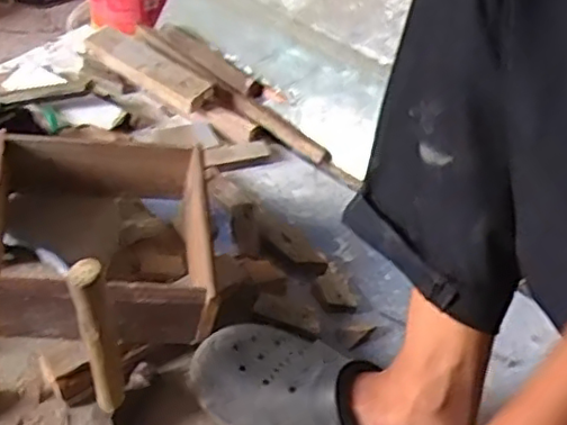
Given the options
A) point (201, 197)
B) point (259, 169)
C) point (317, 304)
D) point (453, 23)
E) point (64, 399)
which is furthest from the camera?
point (259, 169)

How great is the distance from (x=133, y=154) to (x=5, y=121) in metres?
0.21

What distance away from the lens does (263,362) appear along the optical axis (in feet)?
2.13

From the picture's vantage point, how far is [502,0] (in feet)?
1.69

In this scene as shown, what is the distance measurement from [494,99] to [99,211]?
48.8 cm

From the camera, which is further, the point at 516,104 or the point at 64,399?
the point at 64,399

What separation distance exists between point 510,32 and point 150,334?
0.40 metres

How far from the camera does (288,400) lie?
60.7 centimetres

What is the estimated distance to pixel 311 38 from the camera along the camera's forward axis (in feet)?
3.29

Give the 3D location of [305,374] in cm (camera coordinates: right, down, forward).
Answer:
(1.9, 14.6, 62.0)

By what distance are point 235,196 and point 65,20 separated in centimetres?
51.2

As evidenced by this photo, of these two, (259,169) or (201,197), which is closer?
(201,197)

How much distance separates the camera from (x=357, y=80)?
973 millimetres

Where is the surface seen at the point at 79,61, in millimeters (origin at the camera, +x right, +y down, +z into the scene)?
(-312, -231, 1042)

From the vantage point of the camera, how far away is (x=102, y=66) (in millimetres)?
1029

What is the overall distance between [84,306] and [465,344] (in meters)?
0.30

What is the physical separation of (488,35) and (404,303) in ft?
1.22

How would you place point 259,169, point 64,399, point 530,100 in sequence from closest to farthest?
point 530,100 → point 64,399 → point 259,169

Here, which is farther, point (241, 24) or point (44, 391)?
point (241, 24)

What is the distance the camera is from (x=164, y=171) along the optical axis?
0.76 m

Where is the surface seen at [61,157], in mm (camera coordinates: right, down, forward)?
(-238, -59, 722)

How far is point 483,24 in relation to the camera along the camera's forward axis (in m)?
0.53

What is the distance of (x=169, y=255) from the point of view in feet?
2.66
